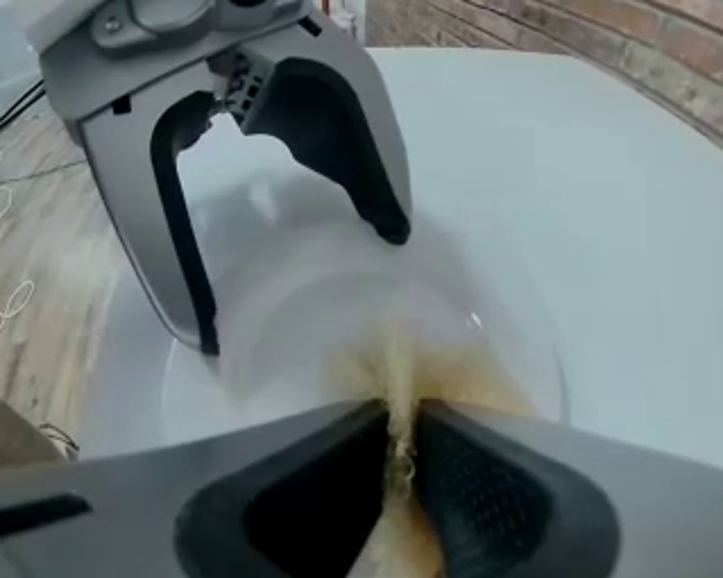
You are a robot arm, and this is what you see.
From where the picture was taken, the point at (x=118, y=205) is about 100 mm away.
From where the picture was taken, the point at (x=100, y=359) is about 143 mm away.
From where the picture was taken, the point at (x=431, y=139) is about 252 mm away.
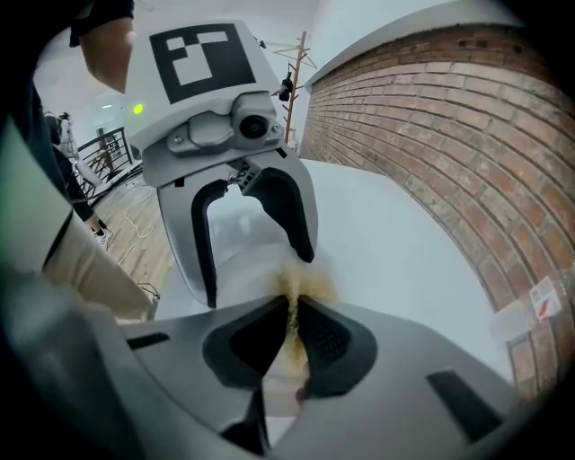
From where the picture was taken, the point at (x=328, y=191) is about 290 mm away.
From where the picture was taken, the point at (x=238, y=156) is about 99 mm away.
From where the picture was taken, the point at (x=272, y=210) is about 151 mm away.
